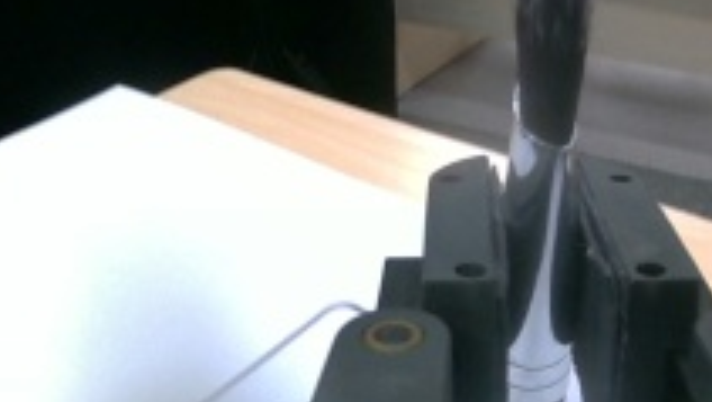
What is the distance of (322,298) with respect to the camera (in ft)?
1.286

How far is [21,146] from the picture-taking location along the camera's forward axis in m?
0.597

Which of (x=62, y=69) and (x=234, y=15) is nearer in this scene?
(x=62, y=69)

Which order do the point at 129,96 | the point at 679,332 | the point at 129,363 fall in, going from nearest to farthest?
the point at 679,332
the point at 129,363
the point at 129,96

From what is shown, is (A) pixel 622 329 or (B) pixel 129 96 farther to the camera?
(B) pixel 129 96

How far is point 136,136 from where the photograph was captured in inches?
22.85

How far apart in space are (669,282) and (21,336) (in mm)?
405

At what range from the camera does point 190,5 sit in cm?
139.4

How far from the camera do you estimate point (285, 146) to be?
22.67 inches

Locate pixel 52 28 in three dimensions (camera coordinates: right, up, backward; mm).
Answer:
(-472, 274, -1225)

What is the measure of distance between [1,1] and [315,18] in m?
0.553

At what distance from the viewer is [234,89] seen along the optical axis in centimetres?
67.5

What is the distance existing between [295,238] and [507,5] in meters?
1.295

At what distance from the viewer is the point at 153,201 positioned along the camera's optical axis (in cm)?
50.0

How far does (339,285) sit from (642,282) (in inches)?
13.21

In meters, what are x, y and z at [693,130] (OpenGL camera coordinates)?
(0.762, 0.160, -1.559)

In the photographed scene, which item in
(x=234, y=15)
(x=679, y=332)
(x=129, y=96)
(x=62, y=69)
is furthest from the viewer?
(x=234, y=15)

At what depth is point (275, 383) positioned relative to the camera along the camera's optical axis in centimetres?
35.0

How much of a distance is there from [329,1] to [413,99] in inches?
24.54

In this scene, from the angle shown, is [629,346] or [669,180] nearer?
[629,346]

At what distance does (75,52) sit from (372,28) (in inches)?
20.38

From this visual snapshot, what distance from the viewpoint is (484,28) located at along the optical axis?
5.485ft

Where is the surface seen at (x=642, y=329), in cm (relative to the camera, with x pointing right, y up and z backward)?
(2.8, -1.3, -6.8)
